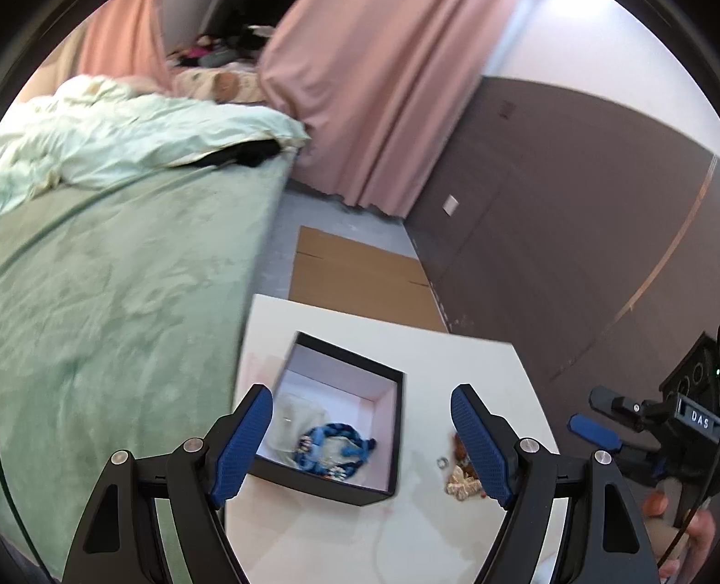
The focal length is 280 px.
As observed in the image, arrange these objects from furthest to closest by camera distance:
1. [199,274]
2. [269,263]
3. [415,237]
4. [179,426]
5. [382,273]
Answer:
[415,237], [382,273], [269,263], [199,274], [179,426]

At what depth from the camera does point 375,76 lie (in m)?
1.145

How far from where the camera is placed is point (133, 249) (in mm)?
287

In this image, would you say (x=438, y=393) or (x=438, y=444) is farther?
(x=438, y=393)

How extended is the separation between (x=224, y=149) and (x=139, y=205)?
27.9 centimetres

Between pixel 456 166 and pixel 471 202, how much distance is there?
1.035ft

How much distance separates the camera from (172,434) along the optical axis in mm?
170

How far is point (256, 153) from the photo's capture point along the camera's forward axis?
0.614 metres

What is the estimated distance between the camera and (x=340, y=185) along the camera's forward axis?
1.626 metres

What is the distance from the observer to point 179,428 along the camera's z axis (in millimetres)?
177

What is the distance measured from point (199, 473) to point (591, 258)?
91.9 centimetres

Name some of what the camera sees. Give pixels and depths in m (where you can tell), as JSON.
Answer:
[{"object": "small ring", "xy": [443, 462]}, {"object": "black open box", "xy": [394, 433], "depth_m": 0.201}, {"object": "white table", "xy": [472, 360], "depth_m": 0.390}, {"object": "dark wall", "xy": [564, 223], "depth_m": 0.720}, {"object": "blue braided bracelet", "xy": [339, 447]}, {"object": "pale duvet", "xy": [105, 131]}]

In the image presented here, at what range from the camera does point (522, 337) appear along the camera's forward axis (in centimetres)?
80.7

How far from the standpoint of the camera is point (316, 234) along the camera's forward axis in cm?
136.5

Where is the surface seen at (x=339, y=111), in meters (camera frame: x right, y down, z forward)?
(-0.110, -0.977, 1.298)

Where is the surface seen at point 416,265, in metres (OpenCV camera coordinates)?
(0.306, -0.147, 1.514)

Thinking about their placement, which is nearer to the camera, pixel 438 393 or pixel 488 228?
pixel 438 393

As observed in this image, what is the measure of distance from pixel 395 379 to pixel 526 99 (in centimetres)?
138.9
